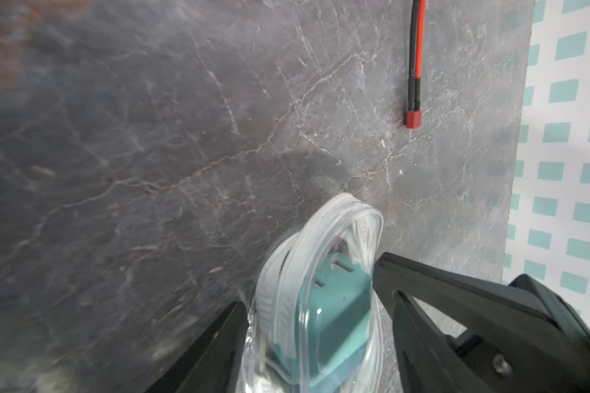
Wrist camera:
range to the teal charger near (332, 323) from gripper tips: 0.8 centimetres
